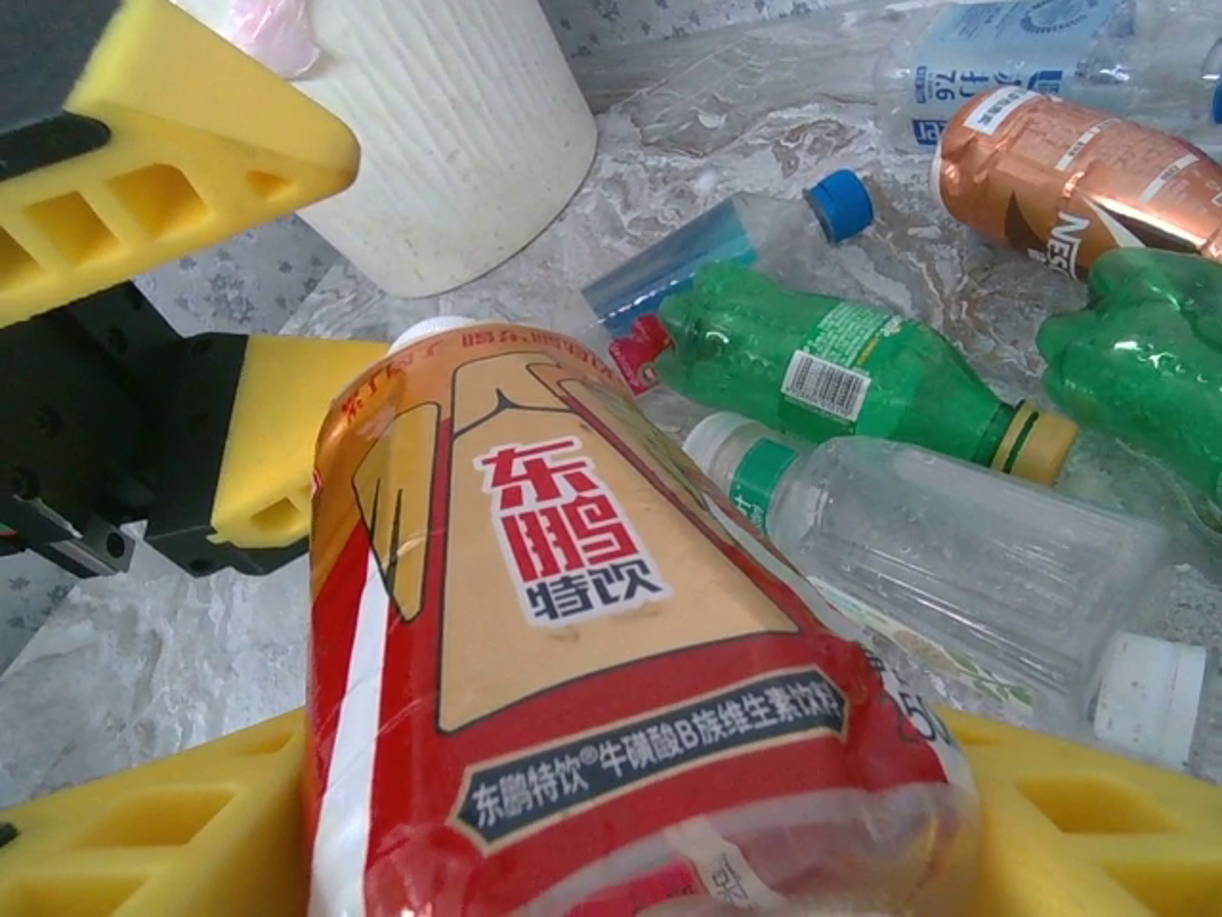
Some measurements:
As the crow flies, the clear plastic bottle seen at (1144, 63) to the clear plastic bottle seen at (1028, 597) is 24 centimetres.
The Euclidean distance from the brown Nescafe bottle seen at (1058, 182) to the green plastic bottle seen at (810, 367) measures 12 centimetres.
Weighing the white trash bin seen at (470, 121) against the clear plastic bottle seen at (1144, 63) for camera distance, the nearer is the clear plastic bottle.
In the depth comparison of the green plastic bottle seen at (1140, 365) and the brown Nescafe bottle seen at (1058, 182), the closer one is the green plastic bottle.
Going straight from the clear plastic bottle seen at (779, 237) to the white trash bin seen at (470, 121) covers 22 centimetres.
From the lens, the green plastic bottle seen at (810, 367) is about 27 centimetres away.
